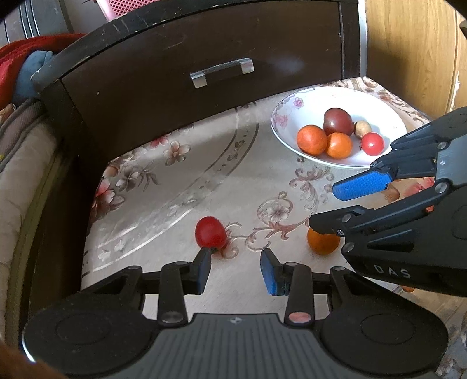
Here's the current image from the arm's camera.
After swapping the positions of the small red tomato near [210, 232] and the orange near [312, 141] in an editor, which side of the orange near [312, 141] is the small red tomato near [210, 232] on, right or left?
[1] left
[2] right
[2]
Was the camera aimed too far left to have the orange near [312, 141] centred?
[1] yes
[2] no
[1]
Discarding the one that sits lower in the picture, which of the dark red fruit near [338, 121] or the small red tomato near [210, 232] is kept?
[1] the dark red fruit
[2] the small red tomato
[1]
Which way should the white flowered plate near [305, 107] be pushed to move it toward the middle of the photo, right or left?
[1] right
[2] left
[2]
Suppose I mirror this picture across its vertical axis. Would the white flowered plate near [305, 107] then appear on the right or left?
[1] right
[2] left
[2]
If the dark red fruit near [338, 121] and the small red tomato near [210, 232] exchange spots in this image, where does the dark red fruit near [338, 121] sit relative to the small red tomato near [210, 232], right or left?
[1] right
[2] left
[2]
